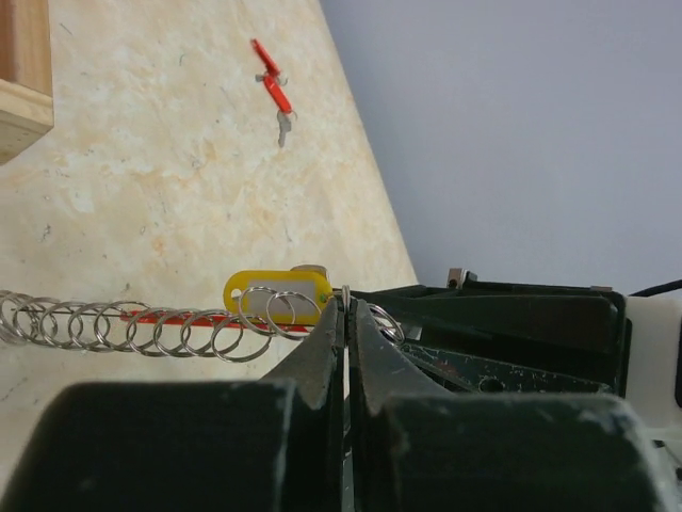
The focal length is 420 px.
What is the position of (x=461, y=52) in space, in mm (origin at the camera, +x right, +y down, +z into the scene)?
(200, -352, 714)

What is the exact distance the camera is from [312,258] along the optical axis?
0.466 meters

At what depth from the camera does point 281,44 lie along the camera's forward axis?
1.779 feet

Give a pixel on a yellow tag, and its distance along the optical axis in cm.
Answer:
(304, 287), 16.2 cm

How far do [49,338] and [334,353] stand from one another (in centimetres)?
18.7

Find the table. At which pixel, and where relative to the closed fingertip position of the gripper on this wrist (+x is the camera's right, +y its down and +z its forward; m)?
[161, 181], offset (-0.138, -0.074, 0.157)

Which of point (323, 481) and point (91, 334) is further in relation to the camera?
point (91, 334)

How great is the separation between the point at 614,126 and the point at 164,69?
65.0cm

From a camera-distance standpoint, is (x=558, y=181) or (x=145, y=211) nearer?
(x=145, y=211)

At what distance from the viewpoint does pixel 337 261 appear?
51.3cm

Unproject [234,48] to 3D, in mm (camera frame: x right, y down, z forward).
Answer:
(-119, -223, 443)

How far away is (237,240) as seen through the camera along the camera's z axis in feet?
1.188

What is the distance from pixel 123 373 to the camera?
0.242 metres

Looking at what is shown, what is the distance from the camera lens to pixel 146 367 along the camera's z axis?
10.06 inches

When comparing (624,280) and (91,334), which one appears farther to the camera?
(624,280)

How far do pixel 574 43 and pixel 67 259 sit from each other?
742mm

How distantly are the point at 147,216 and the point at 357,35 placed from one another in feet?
2.120

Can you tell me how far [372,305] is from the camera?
7.17 inches

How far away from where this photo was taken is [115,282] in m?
0.254
